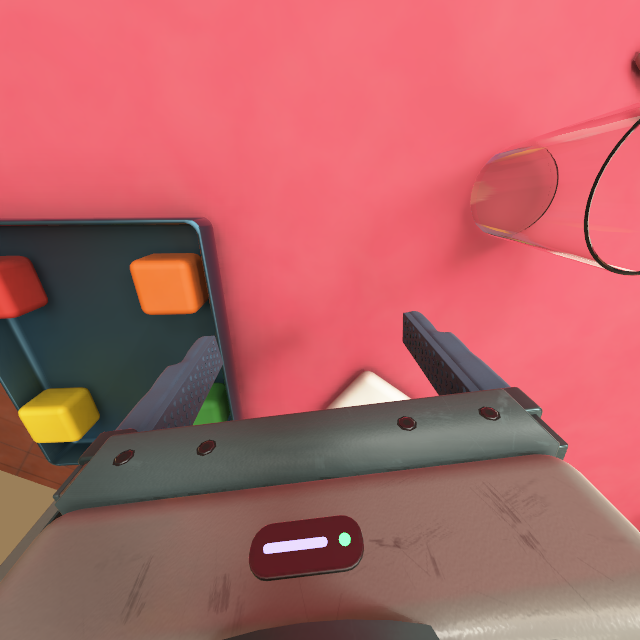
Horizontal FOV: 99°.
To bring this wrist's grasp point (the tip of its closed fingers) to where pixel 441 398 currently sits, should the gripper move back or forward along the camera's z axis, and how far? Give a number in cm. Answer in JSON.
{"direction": "back", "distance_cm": 8.9}

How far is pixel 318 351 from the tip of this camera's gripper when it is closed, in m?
0.09

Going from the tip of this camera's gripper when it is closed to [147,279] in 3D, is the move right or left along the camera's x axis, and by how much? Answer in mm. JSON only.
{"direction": "left", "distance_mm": 110}

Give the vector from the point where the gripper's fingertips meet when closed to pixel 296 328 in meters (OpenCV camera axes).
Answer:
(-0.016, -0.003, 0.080)

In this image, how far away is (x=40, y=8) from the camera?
153mm

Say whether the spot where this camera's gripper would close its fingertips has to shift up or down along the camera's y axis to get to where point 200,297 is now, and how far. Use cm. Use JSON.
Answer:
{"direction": "up", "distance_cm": 2.8}

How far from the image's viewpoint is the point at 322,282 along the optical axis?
0.23m

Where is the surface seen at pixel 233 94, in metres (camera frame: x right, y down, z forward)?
(-0.055, -0.144, 0.173)

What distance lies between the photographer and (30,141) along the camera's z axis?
7.02 inches

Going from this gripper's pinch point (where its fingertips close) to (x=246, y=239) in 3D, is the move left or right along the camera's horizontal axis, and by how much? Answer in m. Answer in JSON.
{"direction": "left", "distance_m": 0.051}

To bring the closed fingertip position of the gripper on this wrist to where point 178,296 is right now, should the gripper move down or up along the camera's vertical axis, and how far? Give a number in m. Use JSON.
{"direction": "up", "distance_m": 0.027}

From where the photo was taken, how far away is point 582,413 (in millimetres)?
304

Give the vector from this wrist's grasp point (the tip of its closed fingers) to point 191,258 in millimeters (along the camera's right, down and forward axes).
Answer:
(-86, -55, 29)

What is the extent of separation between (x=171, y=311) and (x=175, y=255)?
0.132 feet

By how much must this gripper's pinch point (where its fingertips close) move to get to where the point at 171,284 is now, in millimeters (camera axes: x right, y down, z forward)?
(-95, -35, 21)

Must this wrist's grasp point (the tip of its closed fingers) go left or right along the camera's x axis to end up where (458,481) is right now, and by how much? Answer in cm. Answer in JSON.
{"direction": "right", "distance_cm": 3.2}

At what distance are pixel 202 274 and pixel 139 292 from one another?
0.141ft

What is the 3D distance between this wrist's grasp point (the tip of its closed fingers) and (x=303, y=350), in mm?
92

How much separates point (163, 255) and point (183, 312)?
43mm

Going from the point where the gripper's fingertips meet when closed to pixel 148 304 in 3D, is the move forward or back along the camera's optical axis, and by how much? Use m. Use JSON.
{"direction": "forward", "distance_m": 0.026}
